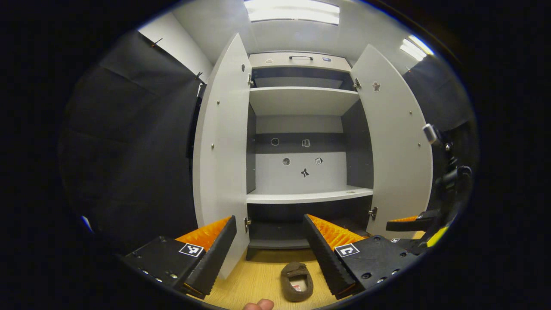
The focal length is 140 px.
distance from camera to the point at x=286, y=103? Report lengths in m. Approximately 0.588 m.
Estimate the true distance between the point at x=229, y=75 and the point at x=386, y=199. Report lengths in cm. 60.4 cm
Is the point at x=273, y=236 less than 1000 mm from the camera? yep
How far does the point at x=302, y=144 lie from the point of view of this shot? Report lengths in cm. About 69.3 cm.
